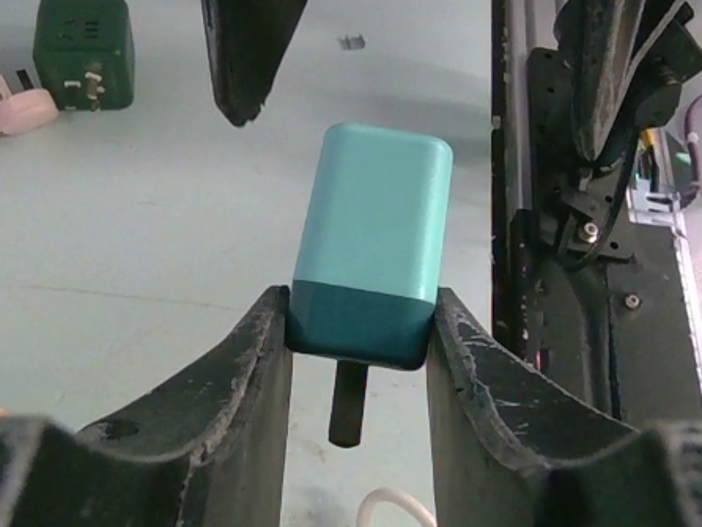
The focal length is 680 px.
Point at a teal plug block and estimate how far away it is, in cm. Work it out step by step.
Position in the image: (370, 249)
Opposite edges: (351, 360), (393, 131)
Span in the image = √((393 - 351)² + (360 - 131)²) = 233 px
Physical span ≈ 4.4 cm
Depth = focal length × physical span / span in the image = 680 × 4.4 / 233 = 12.8 cm
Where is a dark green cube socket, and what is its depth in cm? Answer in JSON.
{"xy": [82, 27], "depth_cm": 43.8}
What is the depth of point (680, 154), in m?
0.540
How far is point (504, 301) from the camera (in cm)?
45.4
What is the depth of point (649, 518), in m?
0.032
